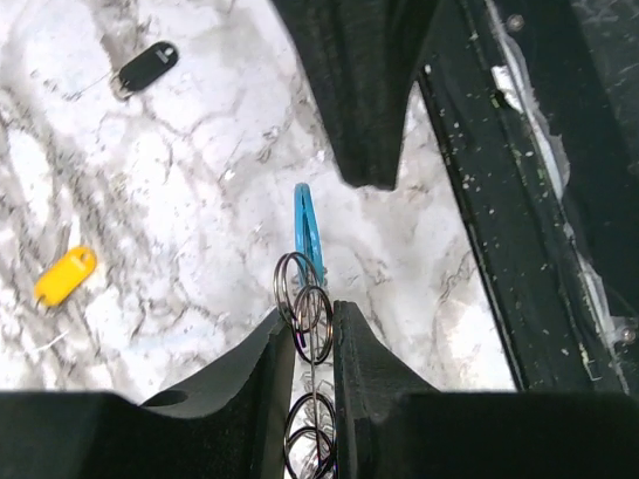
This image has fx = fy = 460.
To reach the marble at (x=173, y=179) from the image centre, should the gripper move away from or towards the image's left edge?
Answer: towards
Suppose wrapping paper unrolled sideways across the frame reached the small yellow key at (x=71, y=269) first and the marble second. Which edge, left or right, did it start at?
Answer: left
